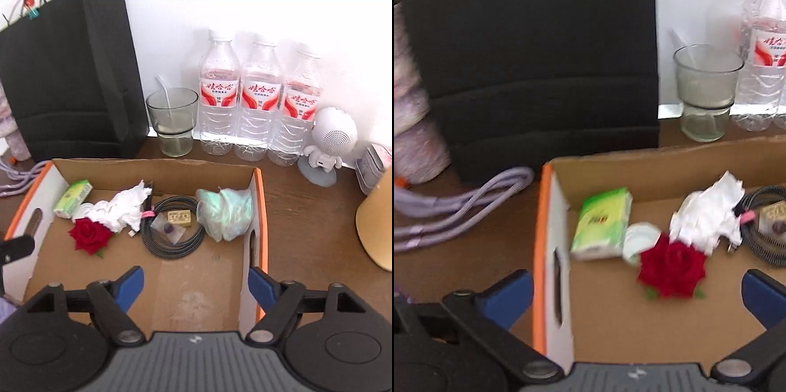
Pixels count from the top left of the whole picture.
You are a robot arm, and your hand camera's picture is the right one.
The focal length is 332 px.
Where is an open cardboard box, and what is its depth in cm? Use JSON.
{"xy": [782, 148], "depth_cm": 32.2}
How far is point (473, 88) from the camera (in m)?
0.297
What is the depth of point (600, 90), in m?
0.310
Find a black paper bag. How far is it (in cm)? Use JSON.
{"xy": [533, 27], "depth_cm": 26.1}
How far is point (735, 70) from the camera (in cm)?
34.4
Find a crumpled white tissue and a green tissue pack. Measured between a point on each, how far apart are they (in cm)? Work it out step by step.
Crumpled white tissue: pixel (706, 211), depth ≈ 30.1 cm
Green tissue pack: pixel (602, 223), depth ≈ 29.8 cm
Offset in the image plane ≈ 9.6 cm
Depth offset = 30.1 − 29.8 = 0.3 cm
Total distance = √(offset in the image plane² + depth offset²) = √(9.6² + 0.3²) = 9.6 cm
